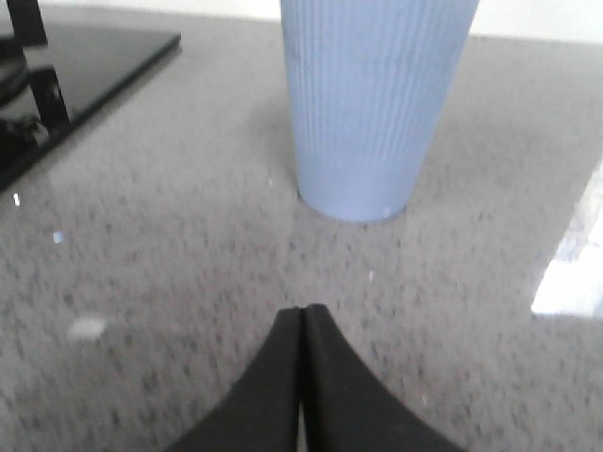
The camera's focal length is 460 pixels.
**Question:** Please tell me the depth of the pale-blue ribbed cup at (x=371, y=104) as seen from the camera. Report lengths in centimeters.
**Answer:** The depth is 17.6 cm.

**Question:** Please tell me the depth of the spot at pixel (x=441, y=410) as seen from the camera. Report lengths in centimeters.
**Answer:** The depth is 14.7 cm.

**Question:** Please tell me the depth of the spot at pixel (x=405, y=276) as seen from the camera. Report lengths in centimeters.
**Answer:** The depth is 19.6 cm.

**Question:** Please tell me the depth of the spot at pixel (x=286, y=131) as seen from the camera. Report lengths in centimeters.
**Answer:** The depth is 30.3 cm.

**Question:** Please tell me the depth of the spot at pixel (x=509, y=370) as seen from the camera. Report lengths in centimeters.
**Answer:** The depth is 16.0 cm.

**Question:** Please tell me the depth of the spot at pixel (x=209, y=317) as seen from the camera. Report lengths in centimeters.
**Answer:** The depth is 17.3 cm.

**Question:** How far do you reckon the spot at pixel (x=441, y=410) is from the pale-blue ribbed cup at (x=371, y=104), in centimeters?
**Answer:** Approximately 10.9 cm.

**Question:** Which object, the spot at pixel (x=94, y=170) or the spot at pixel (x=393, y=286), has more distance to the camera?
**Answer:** The spot at pixel (x=94, y=170), by depth.

